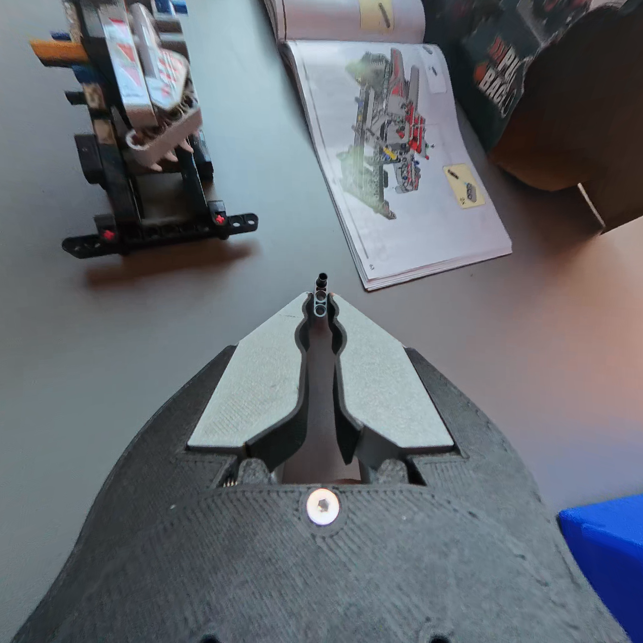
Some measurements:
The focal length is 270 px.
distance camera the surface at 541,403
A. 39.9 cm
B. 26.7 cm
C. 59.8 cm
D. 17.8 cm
D
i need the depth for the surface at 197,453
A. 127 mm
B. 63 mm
B
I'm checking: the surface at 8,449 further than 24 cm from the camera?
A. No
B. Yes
A
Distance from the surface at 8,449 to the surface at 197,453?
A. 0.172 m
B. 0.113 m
B
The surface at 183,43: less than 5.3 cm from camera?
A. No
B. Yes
A
